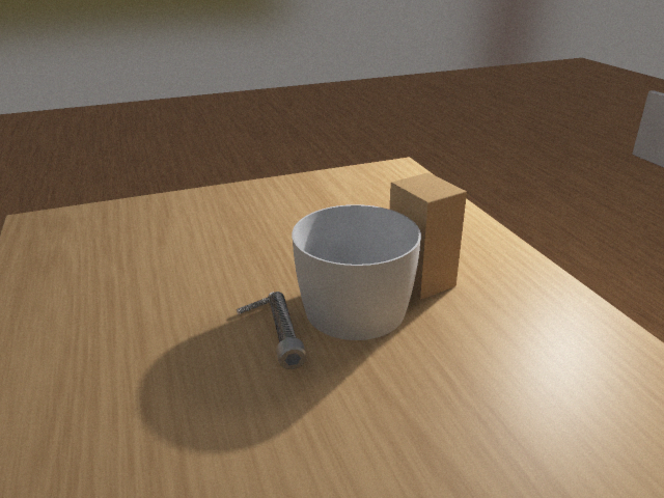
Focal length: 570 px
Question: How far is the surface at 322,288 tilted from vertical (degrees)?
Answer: 5°

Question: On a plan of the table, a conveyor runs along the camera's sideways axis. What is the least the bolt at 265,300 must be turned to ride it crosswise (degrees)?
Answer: 55°

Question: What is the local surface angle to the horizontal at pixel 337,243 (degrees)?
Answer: 84°

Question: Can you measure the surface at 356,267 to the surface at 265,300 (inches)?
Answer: 6.7 inches

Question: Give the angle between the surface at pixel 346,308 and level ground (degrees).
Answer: 83°

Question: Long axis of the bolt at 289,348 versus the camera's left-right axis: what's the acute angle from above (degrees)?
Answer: 77°

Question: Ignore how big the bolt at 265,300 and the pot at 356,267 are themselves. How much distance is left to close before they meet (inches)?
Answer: 1.4 inches

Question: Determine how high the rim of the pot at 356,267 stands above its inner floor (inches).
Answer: 4.0 inches

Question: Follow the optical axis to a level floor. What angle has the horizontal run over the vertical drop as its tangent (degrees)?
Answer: 60°

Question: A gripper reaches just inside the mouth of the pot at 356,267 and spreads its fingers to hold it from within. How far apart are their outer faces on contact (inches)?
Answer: 5.7 inches

